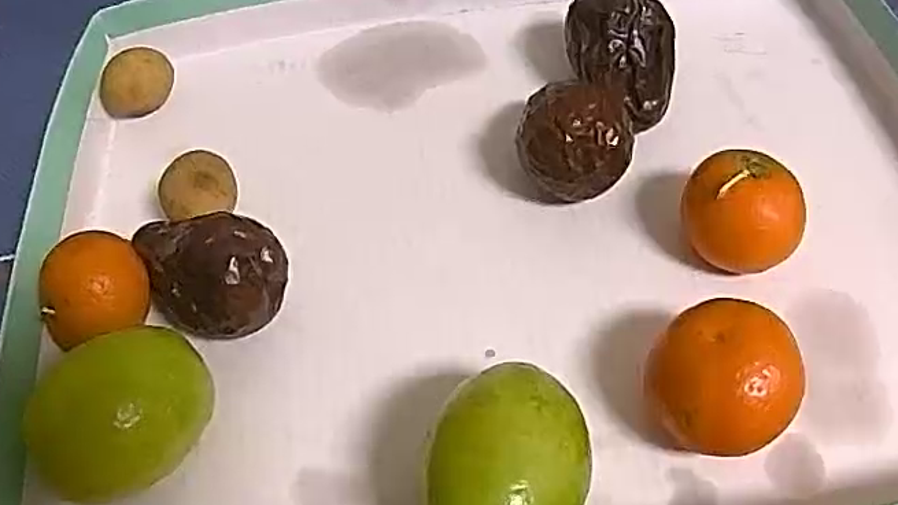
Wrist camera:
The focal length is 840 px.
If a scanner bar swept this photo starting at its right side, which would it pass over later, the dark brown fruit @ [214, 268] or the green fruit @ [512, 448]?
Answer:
the dark brown fruit
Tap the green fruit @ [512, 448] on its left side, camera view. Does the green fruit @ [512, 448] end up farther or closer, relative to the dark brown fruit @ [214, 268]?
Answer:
farther
